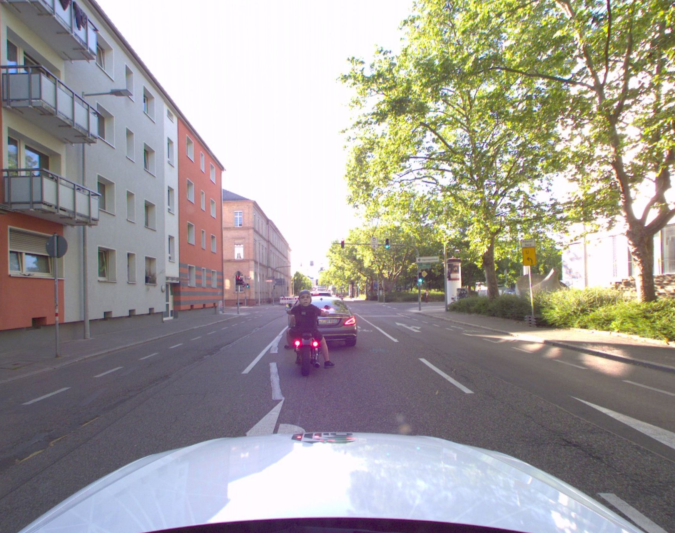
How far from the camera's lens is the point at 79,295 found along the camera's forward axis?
493 inches

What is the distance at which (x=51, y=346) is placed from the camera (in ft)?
35.3

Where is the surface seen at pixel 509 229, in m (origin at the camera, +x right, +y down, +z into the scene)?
(9.43, -1.97, 21.39)

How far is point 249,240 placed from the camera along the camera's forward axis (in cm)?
4836

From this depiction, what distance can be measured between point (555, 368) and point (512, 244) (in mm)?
16338

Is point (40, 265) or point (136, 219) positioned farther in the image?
point (136, 219)

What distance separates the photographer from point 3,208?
341 inches

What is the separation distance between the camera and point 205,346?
36.8 feet

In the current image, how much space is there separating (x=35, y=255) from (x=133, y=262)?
5.33 meters

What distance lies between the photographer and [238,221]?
1918 inches

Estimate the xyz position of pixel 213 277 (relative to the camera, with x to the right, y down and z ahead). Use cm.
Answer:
(-1004, 92, 2934)

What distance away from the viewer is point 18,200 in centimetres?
968

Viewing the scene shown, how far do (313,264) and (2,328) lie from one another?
43083 millimetres

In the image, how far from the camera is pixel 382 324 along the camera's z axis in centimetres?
1774

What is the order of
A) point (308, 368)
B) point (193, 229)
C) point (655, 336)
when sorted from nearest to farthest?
point (308, 368)
point (655, 336)
point (193, 229)

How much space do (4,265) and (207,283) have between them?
57.4ft

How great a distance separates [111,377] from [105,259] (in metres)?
9.68

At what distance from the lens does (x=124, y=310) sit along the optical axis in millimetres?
15363

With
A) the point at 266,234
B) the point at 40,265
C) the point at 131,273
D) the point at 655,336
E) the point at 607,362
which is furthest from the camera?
the point at 266,234

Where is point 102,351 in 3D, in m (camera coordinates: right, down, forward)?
(-6.74, 2.40, 10.17)

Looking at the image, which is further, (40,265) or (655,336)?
(40,265)

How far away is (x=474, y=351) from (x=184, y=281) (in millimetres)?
18332

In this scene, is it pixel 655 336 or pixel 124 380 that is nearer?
pixel 124 380
